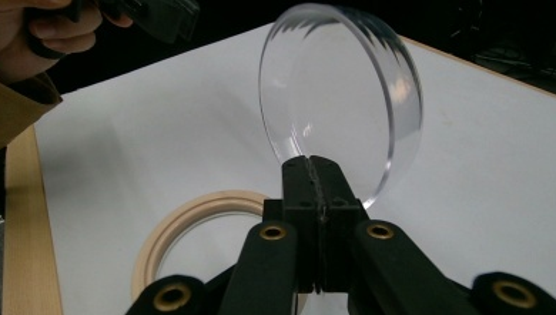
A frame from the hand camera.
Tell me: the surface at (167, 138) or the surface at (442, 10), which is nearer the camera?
The surface at (167, 138).
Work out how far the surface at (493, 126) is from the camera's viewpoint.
Roughly 315 mm.
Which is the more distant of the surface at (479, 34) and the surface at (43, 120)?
The surface at (479, 34).
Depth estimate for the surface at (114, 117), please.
Roughly 380 mm.
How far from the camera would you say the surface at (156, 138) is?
Roughly 345 mm.
